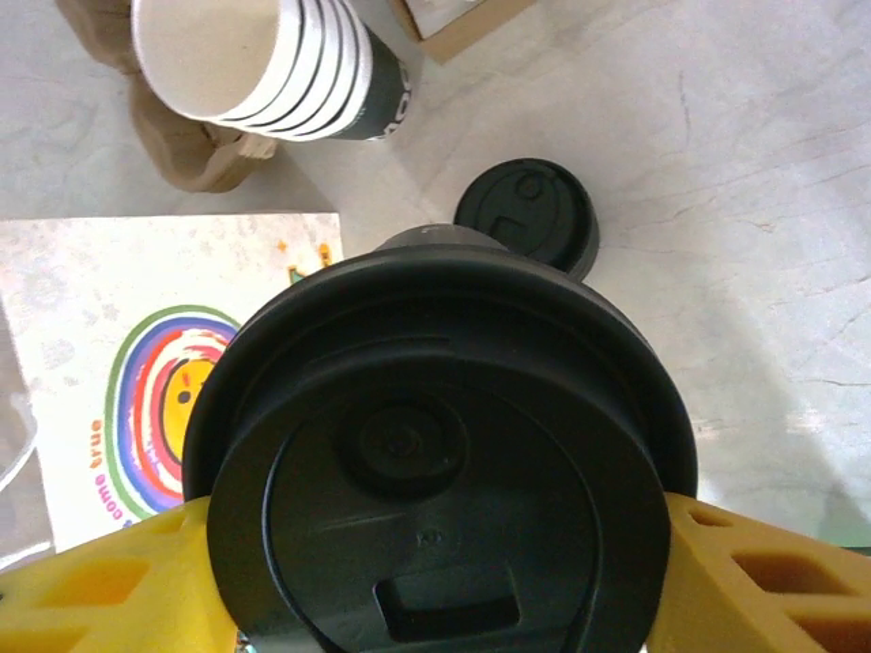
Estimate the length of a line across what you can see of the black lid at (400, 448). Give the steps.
True size ≈ 8.3 cm
Edge pixels: (185, 448), (693, 448)
Size in pixels = 693 − 185 = 508 px
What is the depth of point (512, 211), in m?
0.33
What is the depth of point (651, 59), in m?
0.34
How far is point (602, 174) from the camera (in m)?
0.36
